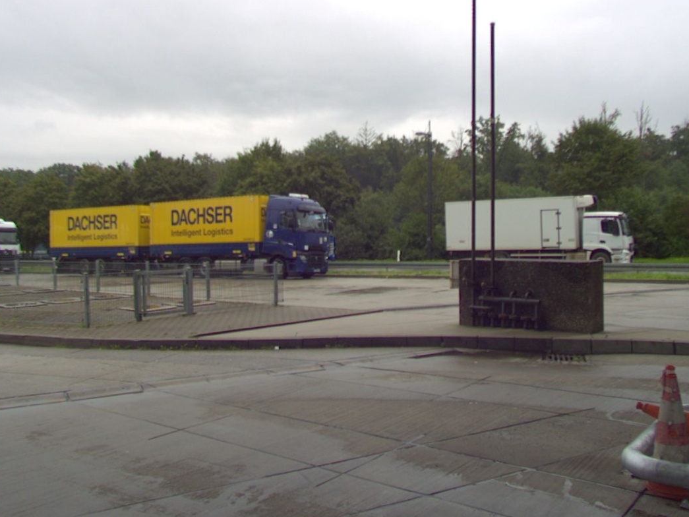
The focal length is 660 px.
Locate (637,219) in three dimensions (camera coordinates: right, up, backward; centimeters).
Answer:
(1811, 235, -4103)

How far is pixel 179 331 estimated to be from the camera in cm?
1076

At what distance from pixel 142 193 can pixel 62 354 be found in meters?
53.1

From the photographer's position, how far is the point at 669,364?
7.98 metres

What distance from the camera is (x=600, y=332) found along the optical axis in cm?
995

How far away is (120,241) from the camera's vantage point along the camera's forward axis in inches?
1449

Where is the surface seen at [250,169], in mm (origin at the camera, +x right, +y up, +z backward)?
(-8078, 7355, -55722)

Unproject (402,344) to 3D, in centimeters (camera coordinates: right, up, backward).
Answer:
(84, -121, -961)

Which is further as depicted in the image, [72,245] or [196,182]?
[196,182]

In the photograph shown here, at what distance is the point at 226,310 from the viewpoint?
1353cm

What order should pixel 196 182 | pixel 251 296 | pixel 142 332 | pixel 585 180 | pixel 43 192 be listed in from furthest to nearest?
pixel 43 192 → pixel 196 182 → pixel 585 180 → pixel 251 296 → pixel 142 332

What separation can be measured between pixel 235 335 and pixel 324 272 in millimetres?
22004

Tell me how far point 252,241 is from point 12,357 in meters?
22.5

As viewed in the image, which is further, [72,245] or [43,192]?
[43,192]

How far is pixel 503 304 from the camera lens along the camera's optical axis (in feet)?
34.2

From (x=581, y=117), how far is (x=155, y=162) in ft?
132

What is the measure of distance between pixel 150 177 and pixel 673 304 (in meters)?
51.0

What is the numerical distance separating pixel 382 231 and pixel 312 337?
44.2 meters

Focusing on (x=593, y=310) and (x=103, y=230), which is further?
(x=103, y=230)

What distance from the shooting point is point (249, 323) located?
11623 mm

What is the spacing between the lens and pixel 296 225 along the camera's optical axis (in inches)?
1207

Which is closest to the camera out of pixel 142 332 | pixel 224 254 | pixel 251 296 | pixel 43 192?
pixel 142 332

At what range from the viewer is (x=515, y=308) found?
407 inches
